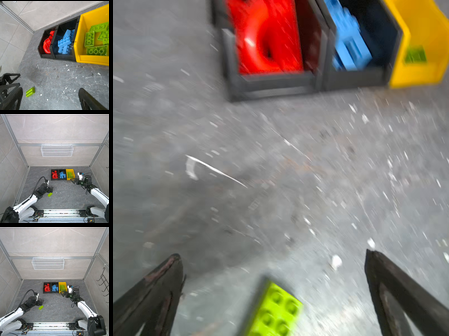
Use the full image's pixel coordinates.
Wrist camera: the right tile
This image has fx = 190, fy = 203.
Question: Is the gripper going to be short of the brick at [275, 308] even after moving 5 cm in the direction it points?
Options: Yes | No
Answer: No

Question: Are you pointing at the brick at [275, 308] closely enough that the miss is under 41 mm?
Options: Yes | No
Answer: No

